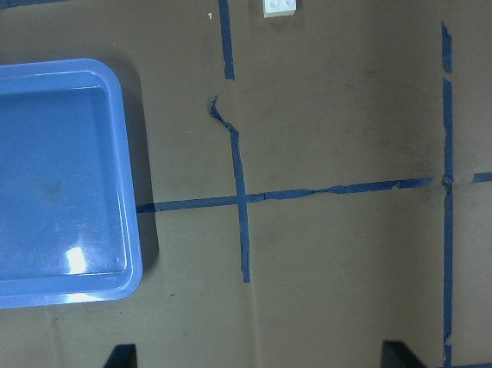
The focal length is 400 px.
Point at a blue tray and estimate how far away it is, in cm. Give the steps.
Position in the image: (44, 233)
Opposite edges: (27, 64), (46, 305)
Apparent size = sqrt((46 - 27)^2 + (305 - 64)^2) = 242 px
Real size ≈ 26.6 cm
Depth = focal length * real size / apparent size = 400 * 26.6 / 242 = 44.0 cm
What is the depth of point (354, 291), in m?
0.477
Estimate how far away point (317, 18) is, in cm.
42.6
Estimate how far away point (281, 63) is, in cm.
43.5
